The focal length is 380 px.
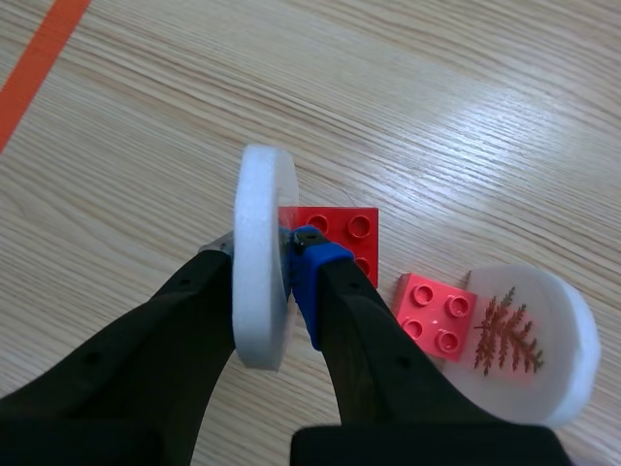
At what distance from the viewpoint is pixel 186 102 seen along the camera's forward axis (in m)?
0.215

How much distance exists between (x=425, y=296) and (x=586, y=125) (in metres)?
0.141

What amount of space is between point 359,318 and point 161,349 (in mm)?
39

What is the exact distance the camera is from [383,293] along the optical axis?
198mm

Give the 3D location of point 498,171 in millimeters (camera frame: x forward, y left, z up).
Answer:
(206, -99, 33)

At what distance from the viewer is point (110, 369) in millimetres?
61

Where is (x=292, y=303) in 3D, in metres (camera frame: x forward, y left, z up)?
(0.123, 0.008, -0.023)

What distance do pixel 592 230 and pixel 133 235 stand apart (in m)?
0.249

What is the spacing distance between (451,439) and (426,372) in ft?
0.064

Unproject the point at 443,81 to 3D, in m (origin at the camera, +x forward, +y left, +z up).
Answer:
(0.216, -0.073, 0.086)

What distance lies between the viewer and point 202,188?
0.683 ft

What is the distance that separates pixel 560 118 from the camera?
0.211m

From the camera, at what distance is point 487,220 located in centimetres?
20.4

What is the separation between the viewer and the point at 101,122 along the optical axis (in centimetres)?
21.3

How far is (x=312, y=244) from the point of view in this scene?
0.112 meters

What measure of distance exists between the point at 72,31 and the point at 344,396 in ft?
0.839

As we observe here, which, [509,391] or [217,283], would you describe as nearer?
[217,283]

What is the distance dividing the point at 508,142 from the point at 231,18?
0.174 m

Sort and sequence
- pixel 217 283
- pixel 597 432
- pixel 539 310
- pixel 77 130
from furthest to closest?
1. pixel 77 130
2. pixel 597 432
3. pixel 539 310
4. pixel 217 283

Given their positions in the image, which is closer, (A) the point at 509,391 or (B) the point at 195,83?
(A) the point at 509,391

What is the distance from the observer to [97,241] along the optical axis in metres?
0.205

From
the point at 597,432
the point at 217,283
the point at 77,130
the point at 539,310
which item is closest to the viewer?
the point at 217,283

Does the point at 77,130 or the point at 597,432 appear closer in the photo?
the point at 597,432
